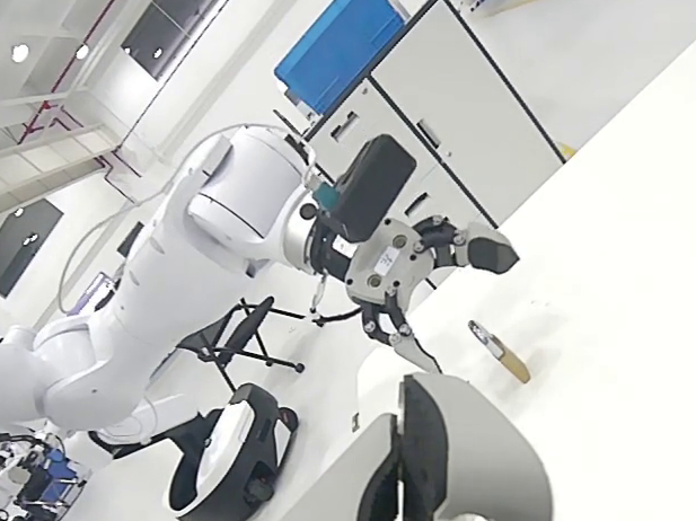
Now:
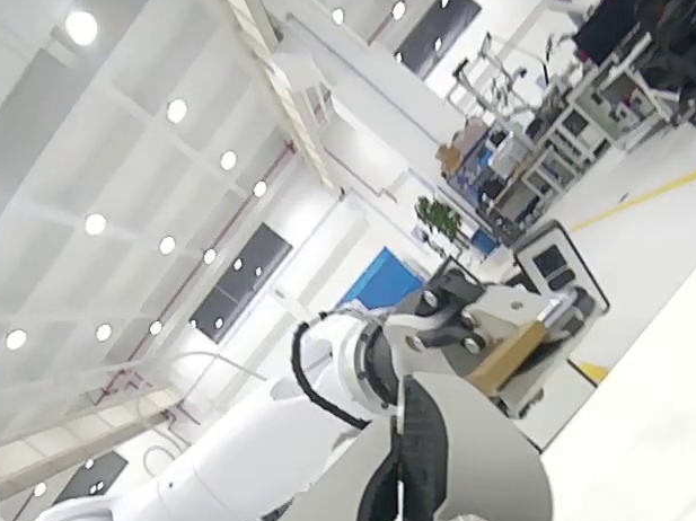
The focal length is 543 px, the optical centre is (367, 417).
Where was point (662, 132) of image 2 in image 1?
out of view
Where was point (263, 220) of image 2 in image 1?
out of view
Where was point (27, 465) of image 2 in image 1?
out of view
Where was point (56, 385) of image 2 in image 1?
out of view
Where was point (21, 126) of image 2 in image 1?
out of view
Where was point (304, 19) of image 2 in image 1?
out of view
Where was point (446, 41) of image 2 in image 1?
out of view
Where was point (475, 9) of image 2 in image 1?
out of view
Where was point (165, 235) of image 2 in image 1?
out of view
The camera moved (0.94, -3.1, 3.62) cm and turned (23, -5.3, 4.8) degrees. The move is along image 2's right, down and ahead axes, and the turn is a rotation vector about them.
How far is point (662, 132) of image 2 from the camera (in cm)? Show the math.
Same point in image 1: out of view, so can't triangulate
Estimated depth: about 480.4 cm
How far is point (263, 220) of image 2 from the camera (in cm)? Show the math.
Same point in image 1: out of view, so can't triangulate
Estimated depth: about 615.8 cm
